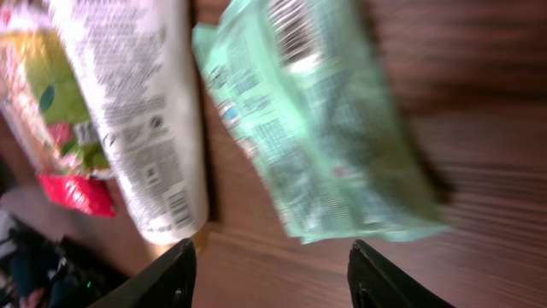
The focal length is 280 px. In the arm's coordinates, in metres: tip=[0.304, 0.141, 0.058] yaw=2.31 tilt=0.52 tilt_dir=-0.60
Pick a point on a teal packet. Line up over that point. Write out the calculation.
Teal packet: at (289, 62)
Spot straight below the gripper: (334, 162)
Gap right in the picture ≈ -0.017 m
Gap up in the picture ≈ 0.052 m
Picture right, in the arm's axes = (cos(yaw), sin(yaw)) = (cos(2.31), sin(2.31)) = (-0.674, 0.739)
Picture up, in the arm's axes = (-sin(yaw), cos(yaw)) = (-0.739, -0.674)
Move = gap right × picture right + gap up × picture up = -0.017 × (-0.674, 0.739) + 0.052 × (-0.739, -0.674) = (-0.027, -0.048) m
Goal = tip + move = (0.304, 0.141) + (-0.027, -0.048) = (0.277, 0.093) m
Length of the move = √((-0.027)² + (-0.048)²) = 0.055 m
Lined up before the move (within 0.02 m)? 0.055 ≥ 0.02, so no
